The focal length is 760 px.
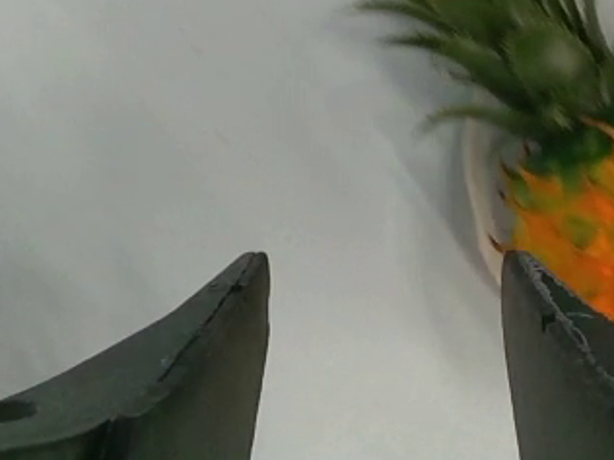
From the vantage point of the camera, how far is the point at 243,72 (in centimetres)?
26.6

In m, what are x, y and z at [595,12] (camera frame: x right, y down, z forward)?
(0.107, -0.081, 0.264)

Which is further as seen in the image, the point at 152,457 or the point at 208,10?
the point at 208,10

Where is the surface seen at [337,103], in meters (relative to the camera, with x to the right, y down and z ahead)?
(0.011, -0.046, 0.270)

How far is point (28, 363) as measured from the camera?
269 millimetres

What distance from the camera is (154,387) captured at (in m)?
0.09

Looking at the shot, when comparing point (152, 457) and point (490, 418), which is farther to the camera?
point (490, 418)

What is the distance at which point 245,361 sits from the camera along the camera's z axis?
12.7 cm

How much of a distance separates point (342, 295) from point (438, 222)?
4.4cm

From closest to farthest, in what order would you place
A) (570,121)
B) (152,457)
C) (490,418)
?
(152,457), (570,121), (490,418)

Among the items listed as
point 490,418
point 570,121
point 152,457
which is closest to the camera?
point 152,457

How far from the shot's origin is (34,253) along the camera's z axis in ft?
0.87

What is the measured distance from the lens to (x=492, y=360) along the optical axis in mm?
285

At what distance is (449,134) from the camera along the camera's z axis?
0.27 meters

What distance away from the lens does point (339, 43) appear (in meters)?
0.27

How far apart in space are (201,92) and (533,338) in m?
0.18

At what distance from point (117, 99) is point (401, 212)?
107mm

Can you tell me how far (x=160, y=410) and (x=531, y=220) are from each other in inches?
7.50

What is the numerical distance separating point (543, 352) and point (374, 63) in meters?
0.18

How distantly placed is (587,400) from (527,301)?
3.6 centimetres

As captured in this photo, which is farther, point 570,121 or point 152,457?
point 570,121

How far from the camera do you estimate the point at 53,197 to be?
0.27 metres

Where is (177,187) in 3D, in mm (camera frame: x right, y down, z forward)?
(-45, -16, 268)
